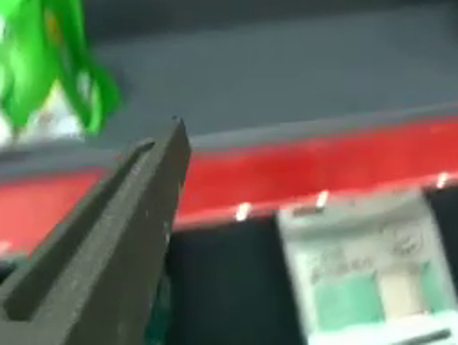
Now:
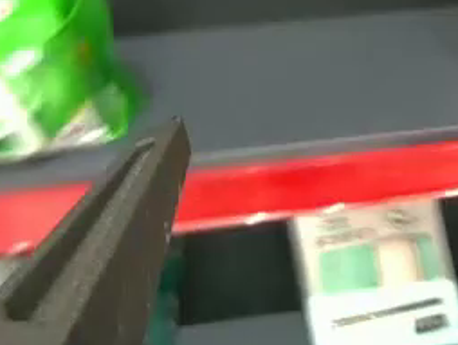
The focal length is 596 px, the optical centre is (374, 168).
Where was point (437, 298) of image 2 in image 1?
[444, 331]
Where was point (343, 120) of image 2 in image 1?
[332, 103]
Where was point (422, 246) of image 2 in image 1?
[425, 275]
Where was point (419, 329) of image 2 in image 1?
out of view
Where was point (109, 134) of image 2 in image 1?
[81, 126]
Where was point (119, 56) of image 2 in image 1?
[94, 57]
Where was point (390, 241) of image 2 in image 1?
[391, 271]
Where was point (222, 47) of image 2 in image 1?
[204, 47]
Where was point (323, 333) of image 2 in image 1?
out of view
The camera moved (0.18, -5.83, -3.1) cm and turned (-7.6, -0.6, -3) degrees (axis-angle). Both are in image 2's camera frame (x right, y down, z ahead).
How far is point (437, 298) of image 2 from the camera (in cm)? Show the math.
In image 1: (444, 331)
Lens distortion: small
Corrected for the turn = (444, 331) rotated by (7.6, 0.6, 3) degrees = (442, 252)
Parallax in y = 252 - 298 = -46 px
Pixels from centre = 252 - 168 = 84 px
Depth = (focal length · move down - pixels from centre · move ahead) / parallax = (596 · (-5.83) - 84 · (-3.1)) / (-46) = (-3474.68 - (-260.4)) / (-46) = -3214.28 / (-46) = 69.9 cm
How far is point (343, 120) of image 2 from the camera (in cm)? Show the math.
In image 1: (332, 103)
Lens distortion: small
Corrected for the turn = (332, 103) rotated by (7.6, 0.6, 3) degrees = (343, 19)
Parallax in y = 19 - 120 = -101 px
Pixels from centre = 19 - 168 = -149 px
Depth = (focal length · move down - pixels from centre · move ahead) / parallax = (596 · (-5.83) - (-149) · (-3.1)) / (-101) = (-3474.68 - 461.9) / (-101) = -3936.58 / (-101) = 39.0 cm
